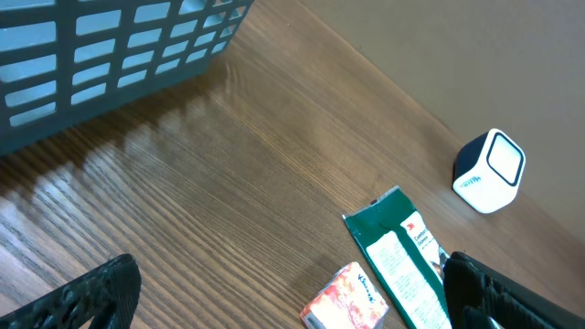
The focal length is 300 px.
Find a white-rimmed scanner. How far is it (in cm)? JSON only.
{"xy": [490, 161], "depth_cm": 48.6}
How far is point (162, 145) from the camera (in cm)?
28.2
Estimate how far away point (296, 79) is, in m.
0.450
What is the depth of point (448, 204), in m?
0.482
